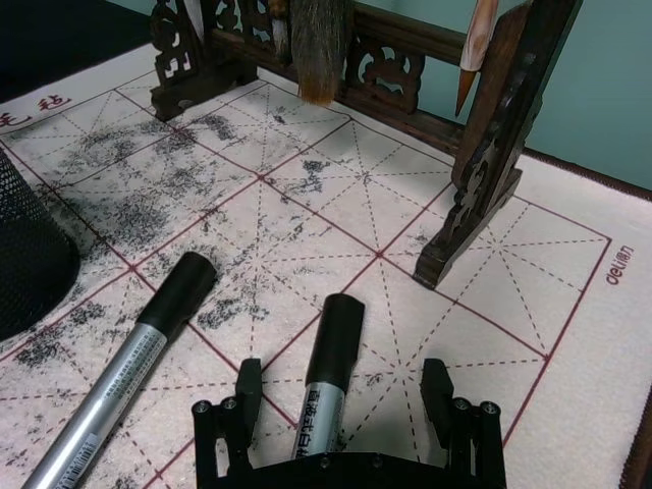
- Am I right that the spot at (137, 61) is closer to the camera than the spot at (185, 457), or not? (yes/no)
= No.
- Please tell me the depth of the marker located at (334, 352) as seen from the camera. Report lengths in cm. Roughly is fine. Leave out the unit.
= 17
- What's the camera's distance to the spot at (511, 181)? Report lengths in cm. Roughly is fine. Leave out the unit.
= 24
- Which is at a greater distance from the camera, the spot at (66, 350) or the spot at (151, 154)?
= spot at (151, 154)
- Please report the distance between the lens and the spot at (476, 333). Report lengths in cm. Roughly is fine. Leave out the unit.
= 20
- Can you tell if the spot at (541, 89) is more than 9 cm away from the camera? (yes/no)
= Yes.
